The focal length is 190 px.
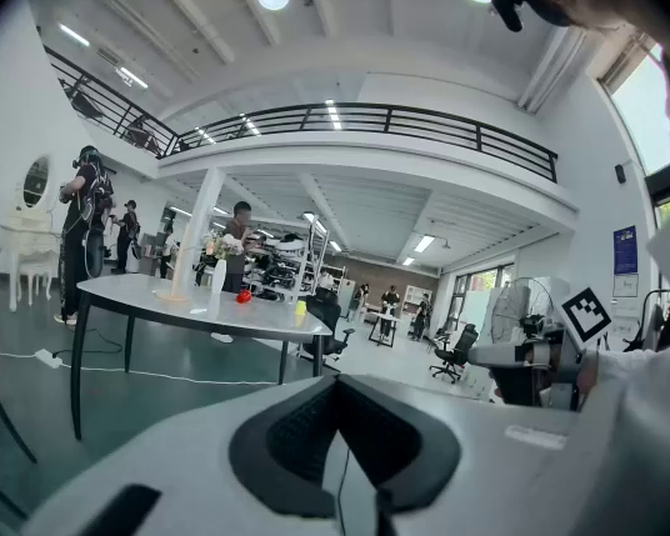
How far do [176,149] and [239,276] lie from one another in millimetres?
4756

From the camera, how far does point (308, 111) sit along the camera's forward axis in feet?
8.571

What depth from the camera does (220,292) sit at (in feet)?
3.610

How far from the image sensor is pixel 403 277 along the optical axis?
5.437 metres

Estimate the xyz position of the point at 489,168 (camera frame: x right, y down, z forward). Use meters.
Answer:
(1.720, -1.157, 1.657)

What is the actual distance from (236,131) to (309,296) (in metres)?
3.566

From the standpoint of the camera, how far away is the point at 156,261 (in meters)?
4.038

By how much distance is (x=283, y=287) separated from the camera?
235.2cm

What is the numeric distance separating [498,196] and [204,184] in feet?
13.918

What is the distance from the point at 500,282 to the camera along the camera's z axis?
3.467m

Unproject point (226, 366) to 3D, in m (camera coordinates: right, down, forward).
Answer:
(-0.983, 0.882, 1.425)

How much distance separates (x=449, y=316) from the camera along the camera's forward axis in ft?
16.310

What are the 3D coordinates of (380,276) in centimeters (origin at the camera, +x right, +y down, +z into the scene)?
(137.5, 25.4, 558.0)

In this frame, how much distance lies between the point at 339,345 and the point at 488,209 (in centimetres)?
295.4

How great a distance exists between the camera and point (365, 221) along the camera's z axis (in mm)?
4447

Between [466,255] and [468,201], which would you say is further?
[466,255]

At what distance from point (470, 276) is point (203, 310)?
20.179ft

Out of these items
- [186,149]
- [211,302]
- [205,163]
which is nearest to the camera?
[211,302]

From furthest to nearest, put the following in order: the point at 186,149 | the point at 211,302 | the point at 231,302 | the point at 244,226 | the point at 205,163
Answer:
the point at 186,149, the point at 205,163, the point at 244,226, the point at 231,302, the point at 211,302

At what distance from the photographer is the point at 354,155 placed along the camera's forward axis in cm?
215.0

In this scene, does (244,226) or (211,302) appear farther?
(244,226)

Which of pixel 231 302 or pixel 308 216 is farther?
pixel 308 216

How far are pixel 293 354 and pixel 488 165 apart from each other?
344.9 cm
